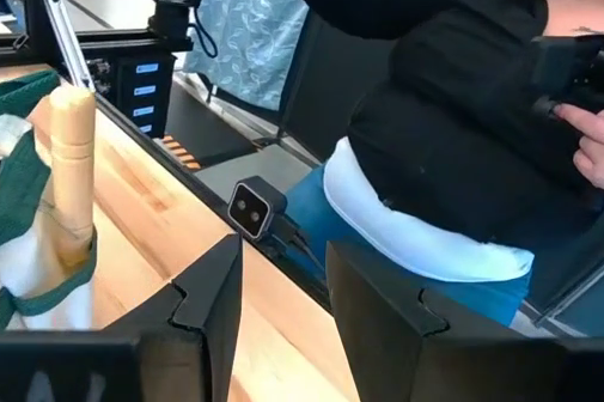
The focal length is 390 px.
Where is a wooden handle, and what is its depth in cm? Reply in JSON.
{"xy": [73, 102], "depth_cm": 15.4}
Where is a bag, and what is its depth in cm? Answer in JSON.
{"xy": [6, 288], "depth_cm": 16.5}
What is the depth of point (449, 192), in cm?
57.1
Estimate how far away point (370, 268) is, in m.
0.083
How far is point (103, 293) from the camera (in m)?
0.301
